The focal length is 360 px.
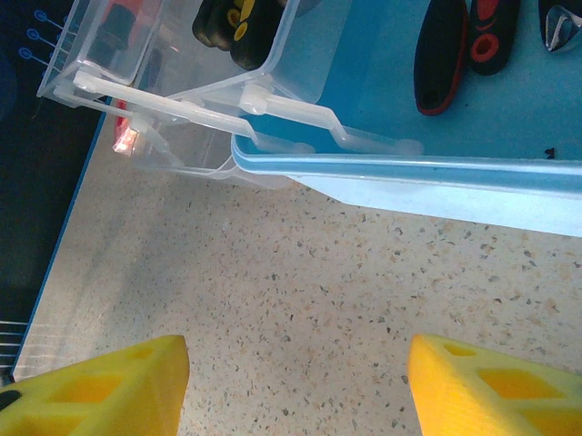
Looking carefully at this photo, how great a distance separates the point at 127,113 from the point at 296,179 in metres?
0.100

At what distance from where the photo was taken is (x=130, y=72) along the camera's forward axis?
6.15 inches

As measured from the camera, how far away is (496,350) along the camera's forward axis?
0.128m

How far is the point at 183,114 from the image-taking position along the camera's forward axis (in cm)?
14.6

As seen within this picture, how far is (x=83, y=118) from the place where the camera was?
66.5 cm

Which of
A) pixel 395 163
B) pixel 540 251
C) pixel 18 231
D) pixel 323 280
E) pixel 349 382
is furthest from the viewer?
pixel 18 231

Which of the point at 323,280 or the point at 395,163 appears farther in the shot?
the point at 323,280

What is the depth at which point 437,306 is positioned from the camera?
0.483 ft

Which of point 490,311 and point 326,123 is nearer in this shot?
point 326,123

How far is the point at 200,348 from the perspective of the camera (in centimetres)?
24.8

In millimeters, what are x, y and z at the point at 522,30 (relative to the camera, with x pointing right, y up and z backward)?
(99, 82, -152)

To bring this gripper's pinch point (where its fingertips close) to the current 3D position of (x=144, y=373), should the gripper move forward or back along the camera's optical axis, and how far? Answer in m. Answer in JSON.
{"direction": "back", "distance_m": 0.023}

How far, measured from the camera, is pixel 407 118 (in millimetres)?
180

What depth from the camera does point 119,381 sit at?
0.068 m

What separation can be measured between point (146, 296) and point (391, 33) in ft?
0.940

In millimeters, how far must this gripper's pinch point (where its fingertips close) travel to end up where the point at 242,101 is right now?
78

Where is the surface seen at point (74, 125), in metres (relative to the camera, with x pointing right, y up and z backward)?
(-0.406, 0.179, -0.656)

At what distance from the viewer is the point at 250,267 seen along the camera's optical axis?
9.29 inches

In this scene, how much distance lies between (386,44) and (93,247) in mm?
435

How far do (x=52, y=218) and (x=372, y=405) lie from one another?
686 millimetres

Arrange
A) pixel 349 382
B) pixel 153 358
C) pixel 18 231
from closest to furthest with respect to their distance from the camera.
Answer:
pixel 153 358 → pixel 349 382 → pixel 18 231

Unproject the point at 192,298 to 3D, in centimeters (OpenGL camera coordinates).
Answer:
(-7.7, -5.9, -27.2)

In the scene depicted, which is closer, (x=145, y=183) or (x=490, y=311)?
(x=490, y=311)

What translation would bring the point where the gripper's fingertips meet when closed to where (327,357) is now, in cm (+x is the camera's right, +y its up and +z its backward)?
(1.6, -3.3, -8.3)

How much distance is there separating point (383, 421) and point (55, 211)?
2.272 ft

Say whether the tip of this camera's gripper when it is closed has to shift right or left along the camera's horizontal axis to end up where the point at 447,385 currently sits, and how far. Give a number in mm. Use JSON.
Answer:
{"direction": "right", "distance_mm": 30}

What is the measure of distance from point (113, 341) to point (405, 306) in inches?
12.01
